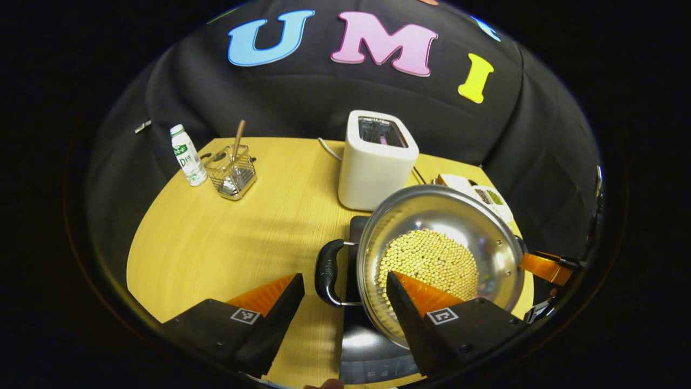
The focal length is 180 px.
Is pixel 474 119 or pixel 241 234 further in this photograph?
pixel 474 119

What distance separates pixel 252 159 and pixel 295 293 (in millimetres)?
486

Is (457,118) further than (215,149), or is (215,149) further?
(457,118)

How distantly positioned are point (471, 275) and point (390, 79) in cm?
68.4

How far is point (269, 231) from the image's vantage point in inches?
12.11

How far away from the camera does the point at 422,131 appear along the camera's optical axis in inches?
25.10

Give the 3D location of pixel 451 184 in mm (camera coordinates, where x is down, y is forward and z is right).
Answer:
(-40, 385, 255)

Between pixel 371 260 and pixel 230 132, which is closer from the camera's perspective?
pixel 371 260

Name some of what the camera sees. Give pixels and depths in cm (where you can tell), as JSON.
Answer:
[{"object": "induction cooktop", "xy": [367, 351]}, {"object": "open counter", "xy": [227, 243], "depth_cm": 26.8}]

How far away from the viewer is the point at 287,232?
0.31 meters

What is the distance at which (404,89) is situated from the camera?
50.3 cm

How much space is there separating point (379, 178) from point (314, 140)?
396mm

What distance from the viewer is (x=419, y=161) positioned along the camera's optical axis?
53.2 cm

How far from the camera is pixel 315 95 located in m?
0.53

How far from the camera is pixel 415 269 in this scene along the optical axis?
218mm

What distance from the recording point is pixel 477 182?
50.5 centimetres

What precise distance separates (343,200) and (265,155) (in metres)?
0.32

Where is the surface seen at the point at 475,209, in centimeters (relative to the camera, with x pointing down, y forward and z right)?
(2.1, 24.3, 21.7)
